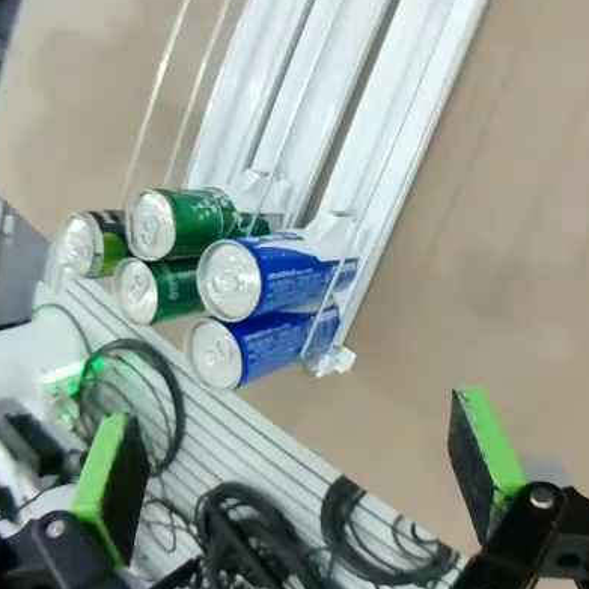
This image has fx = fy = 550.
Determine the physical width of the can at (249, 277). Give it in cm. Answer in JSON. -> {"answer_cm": 4.7}
